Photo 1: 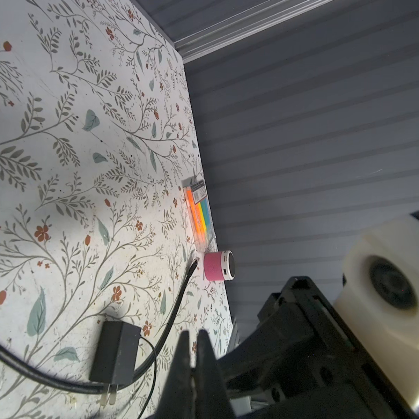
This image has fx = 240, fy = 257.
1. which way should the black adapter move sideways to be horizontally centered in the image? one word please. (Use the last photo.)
right
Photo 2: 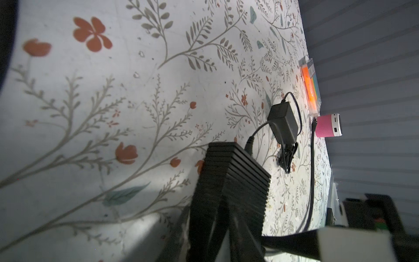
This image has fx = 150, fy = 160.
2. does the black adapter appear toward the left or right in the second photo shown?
right
